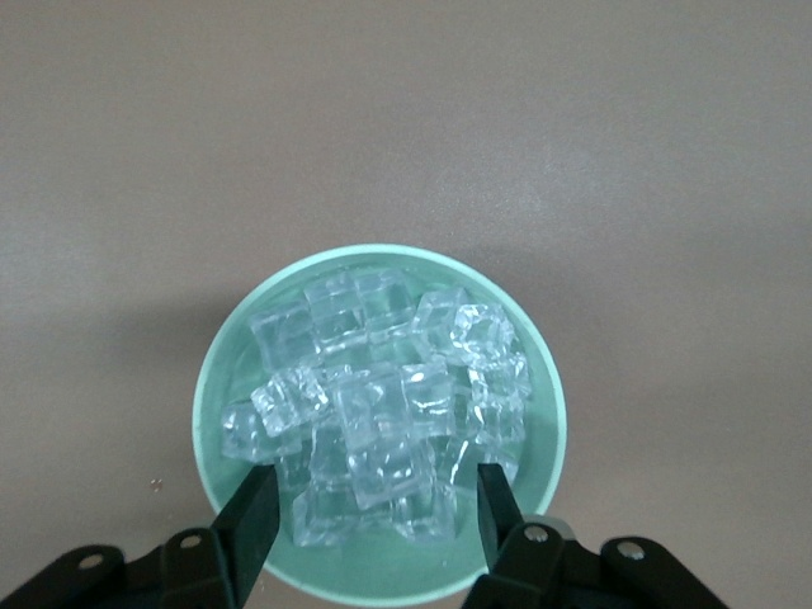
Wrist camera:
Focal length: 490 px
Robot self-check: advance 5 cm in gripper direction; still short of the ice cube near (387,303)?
no
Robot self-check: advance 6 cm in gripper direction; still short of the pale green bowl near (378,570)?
no
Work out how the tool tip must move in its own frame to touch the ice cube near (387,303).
0.3 cm right / 5.7 cm up / 3.2 cm forward
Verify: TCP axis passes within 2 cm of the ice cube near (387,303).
no
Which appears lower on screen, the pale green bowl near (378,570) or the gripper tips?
the pale green bowl near (378,570)
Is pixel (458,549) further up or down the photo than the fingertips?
down
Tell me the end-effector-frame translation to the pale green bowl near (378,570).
0.1 cm left / 4.9 cm down / 2.5 cm forward
